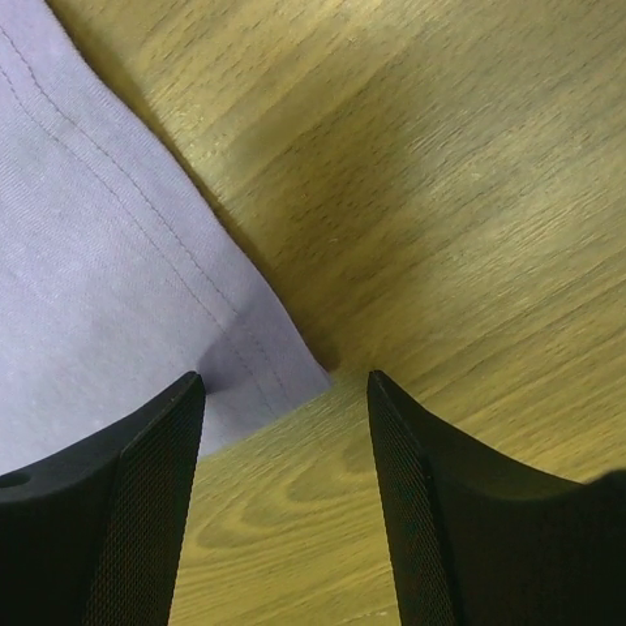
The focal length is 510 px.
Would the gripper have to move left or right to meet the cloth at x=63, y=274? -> Should be left.
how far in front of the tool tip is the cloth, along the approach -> The cloth: 0.021 metres.
